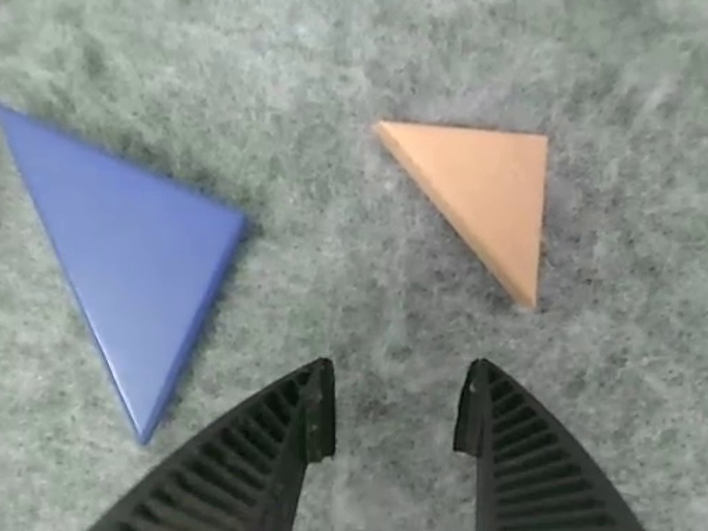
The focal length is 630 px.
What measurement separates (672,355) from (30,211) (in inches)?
5.35

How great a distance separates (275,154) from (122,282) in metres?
0.038

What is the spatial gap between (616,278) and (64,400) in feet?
0.380

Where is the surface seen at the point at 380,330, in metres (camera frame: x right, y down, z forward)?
(0.006, 0.013, 0.130)

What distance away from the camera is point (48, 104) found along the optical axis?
12.3cm

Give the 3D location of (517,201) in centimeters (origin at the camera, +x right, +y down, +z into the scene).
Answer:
(3.2, -1.2, 12.2)

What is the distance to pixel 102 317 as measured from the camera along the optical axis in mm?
116

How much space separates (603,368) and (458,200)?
0.166 ft

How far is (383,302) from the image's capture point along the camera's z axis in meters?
0.130

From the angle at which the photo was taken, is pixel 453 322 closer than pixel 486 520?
No

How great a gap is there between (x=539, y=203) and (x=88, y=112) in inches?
3.49

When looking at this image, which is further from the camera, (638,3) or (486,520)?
(638,3)

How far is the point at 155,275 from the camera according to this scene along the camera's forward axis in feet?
0.383

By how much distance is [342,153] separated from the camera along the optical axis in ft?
0.421

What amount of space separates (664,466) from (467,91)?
0.304ft

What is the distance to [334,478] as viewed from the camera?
13.0cm

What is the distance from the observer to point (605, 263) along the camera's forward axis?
0.134m

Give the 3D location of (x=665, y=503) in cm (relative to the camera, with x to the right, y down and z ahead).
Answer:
(7.0, 5.3, 13.8)

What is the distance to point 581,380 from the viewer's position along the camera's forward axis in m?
0.135

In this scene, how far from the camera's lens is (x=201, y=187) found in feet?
0.415

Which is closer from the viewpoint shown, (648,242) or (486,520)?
(486,520)
